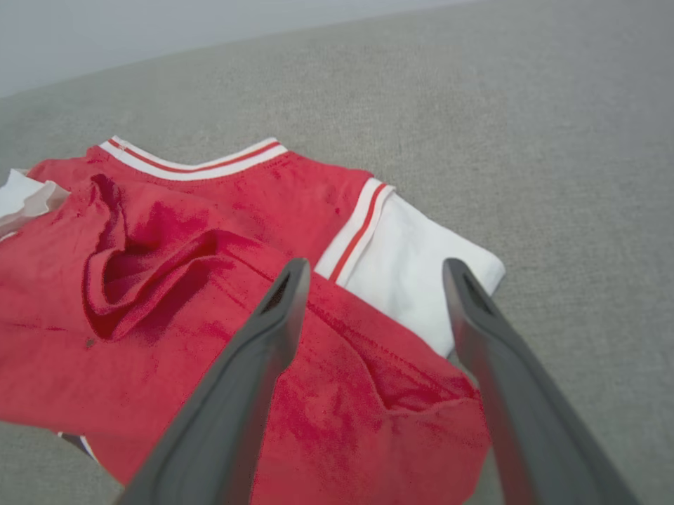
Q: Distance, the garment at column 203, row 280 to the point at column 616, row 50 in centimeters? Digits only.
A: 34.6
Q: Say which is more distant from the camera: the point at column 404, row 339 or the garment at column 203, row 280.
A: garment at column 203, row 280
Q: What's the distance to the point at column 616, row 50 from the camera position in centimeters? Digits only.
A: 24.3
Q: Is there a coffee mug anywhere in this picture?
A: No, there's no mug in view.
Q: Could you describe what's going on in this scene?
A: Crumpled red clothing with a white sleeve and red-and-white striped trim is spread over a grey surface. Two dark gripper fingers reach in from the bottom of the view, over the cloth.
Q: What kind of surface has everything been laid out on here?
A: It's all lying on a plain grey surface that looks like fabric.
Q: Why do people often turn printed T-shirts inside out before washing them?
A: To protect the print from wear.
